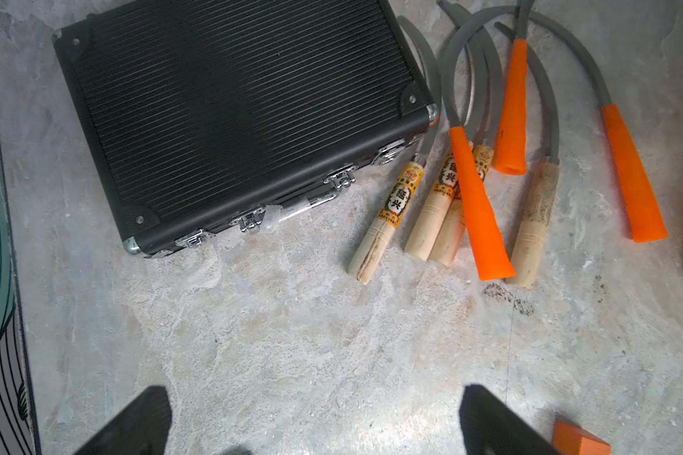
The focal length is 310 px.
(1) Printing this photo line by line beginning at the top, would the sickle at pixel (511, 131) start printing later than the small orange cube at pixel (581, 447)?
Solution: no
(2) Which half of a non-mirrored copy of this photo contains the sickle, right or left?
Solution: right
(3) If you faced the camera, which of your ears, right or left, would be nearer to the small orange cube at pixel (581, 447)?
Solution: left
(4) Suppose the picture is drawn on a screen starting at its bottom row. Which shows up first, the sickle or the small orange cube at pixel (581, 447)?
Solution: the small orange cube
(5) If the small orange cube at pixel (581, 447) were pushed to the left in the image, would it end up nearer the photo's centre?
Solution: yes
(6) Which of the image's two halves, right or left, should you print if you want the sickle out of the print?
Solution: left
